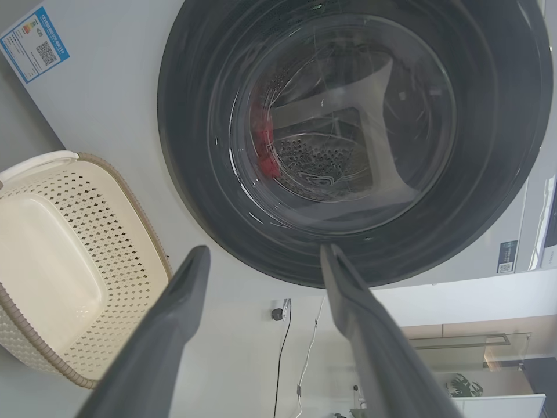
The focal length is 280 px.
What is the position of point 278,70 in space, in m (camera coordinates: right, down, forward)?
(0.000, -0.192, 0.401)

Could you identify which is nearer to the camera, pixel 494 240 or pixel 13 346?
pixel 13 346

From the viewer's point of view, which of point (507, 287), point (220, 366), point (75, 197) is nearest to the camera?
point (75, 197)

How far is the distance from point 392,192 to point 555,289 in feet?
12.668

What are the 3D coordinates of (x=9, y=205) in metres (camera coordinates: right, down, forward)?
(-0.376, -0.006, 0.363)

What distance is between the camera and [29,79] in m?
0.390

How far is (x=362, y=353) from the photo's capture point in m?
0.068

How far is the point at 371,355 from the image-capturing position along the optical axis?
0.063m

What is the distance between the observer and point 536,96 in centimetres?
30.4

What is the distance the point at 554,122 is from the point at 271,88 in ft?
1.144

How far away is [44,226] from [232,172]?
30.4 centimetres

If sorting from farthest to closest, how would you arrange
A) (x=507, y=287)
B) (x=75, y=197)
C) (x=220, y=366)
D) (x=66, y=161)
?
(x=507, y=287) → (x=220, y=366) → (x=75, y=197) → (x=66, y=161)

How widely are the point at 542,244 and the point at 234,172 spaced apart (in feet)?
1.518

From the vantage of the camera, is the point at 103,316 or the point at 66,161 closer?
the point at 66,161

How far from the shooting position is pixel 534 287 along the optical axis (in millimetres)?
3008

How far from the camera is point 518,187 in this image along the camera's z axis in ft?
1.123

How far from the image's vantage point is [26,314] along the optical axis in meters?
0.354

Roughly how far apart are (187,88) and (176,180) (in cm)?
12.8

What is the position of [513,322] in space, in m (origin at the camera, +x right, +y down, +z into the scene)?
(2.784, 1.345, 3.338)

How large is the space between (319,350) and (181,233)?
6.047 feet

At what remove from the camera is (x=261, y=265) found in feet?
1.505

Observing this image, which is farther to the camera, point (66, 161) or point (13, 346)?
point (66, 161)

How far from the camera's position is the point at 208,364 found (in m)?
0.743
